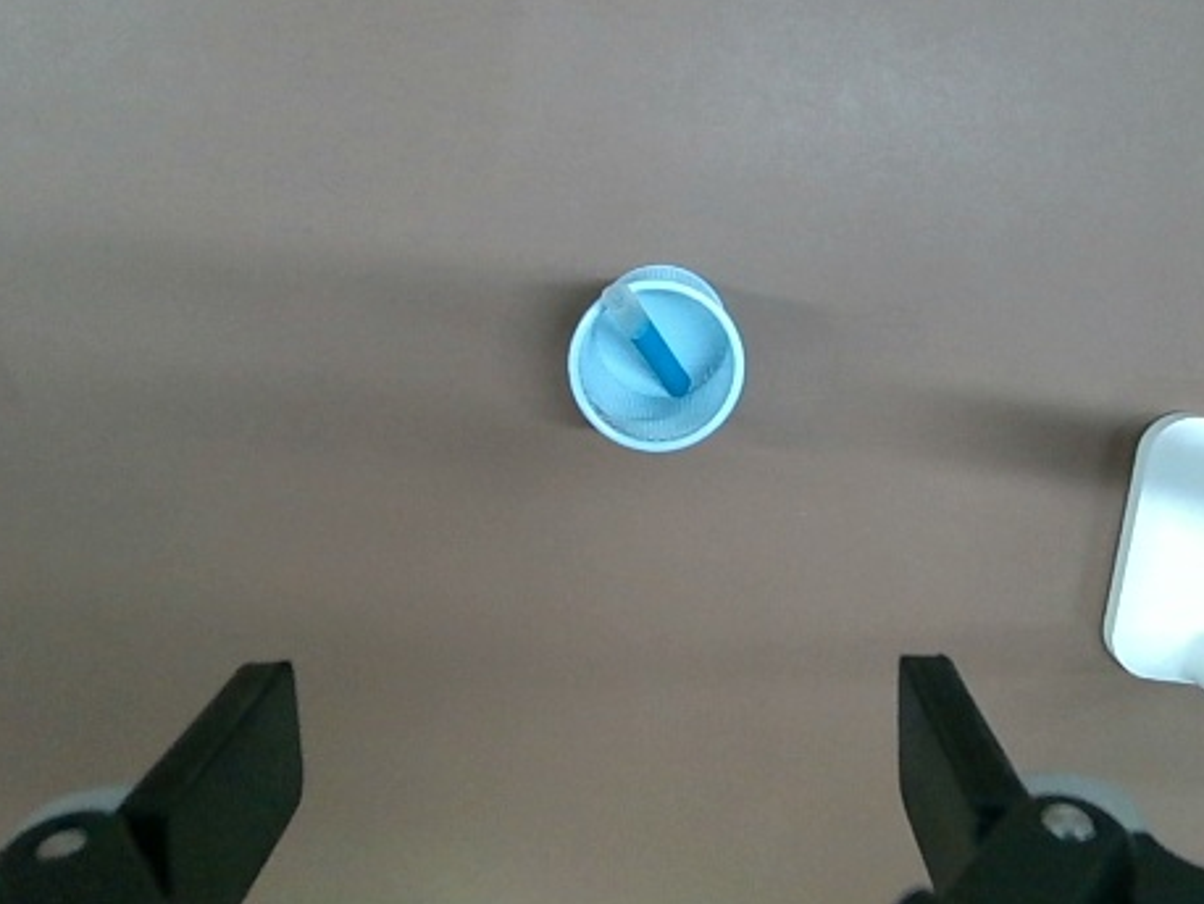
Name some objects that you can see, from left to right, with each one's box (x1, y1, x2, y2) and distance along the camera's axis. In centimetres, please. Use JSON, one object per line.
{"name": "light blue pen holder", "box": [568, 265, 744, 452], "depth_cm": 59.0}
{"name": "blue marker", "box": [602, 284, 694, 397], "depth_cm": 50.4}

